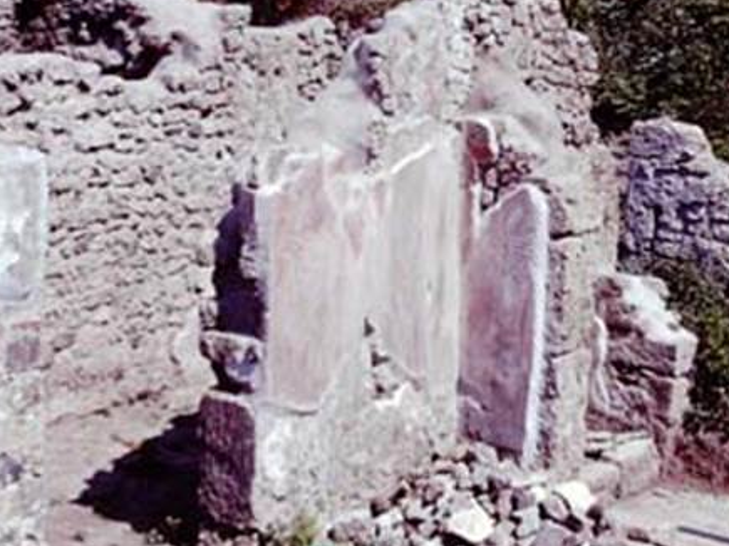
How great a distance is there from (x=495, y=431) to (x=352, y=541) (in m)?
1.62

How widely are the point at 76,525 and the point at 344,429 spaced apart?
1.49m

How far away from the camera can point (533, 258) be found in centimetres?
1008

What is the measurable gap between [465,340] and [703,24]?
28.3 ft

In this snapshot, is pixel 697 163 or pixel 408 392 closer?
pixel 408 392

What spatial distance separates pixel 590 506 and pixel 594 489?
1349 millimetres

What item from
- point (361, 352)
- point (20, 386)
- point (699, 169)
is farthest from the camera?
point (699, 169)

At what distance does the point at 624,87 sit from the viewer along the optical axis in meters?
17.0

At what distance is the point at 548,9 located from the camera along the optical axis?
1183 cm

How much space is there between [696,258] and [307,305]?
20.3 feet

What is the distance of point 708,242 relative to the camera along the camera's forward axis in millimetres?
14127

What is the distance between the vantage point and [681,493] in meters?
10.8

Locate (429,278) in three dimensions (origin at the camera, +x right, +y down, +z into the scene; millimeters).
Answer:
(377, 33, 9767)

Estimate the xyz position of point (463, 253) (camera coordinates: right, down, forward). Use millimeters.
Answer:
(592, -115, 10138)

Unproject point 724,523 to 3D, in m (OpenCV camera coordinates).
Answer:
(2.16, 1.50, 10.15)

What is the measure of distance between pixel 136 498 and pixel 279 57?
4418mm

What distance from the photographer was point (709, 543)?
9.45 metres

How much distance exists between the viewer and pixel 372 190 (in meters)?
9.26

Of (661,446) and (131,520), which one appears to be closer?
(131,520)

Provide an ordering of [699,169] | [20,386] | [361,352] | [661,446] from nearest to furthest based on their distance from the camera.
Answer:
[20,386] → [361,352] → [661,446] → [699,169]

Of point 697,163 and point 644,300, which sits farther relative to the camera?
point 697,163

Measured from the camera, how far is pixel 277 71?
12888mm

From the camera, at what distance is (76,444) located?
10.7 metres
